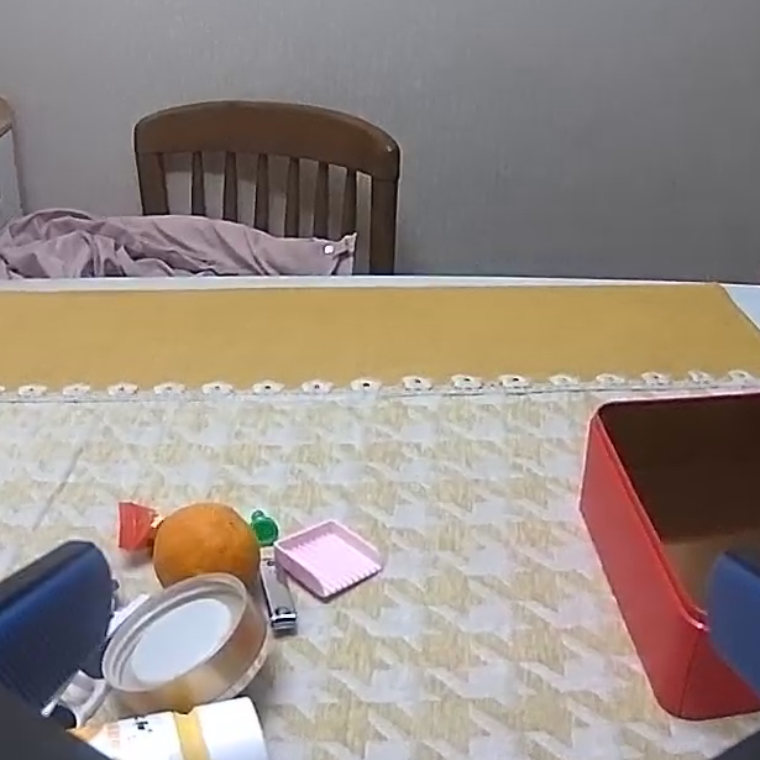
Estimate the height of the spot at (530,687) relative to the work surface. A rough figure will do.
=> 0 mm
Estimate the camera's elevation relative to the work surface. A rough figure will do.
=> 328 mm
